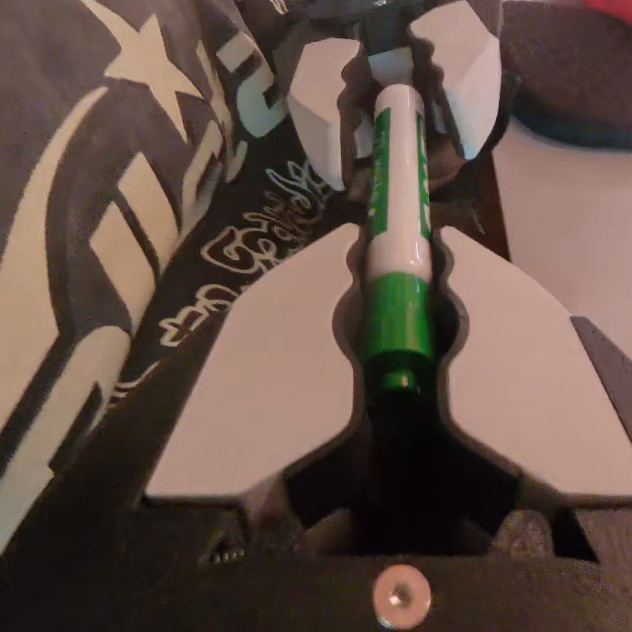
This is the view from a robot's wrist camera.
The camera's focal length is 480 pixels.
The spot at x=306, y=22 or the spot at x=229, y=549, which one's closer?
The spot at x=229, y=549
The spot at x=196, y=535 or the spot at x=146, y=220, which one's closer?
The spot at x=196, y=535
The spot at x=503, y=249 or the spot at x=588, y=444, which one's closer?
The spot at x=588, y=444
Could you estimate how far the spot at x=74, y=331 is from the camera? (in inches)
5.9 inches
Distance from the spot at x=503, y=249 to the spot at x=306, y=22? (in inches)
5.7 inches
Estimate, in the real 3D scene, the distance from the spot at x=146, y=220 to the spot at x=196, y=535. (in inches)
5.1 inches
